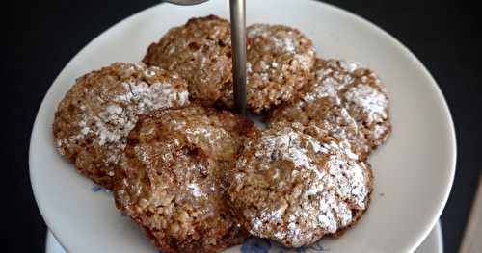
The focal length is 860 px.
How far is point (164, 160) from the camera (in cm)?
42.1
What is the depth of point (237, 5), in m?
0.418
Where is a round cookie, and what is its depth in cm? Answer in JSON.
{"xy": [299, 186], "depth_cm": 41.2}
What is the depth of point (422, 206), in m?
0.435
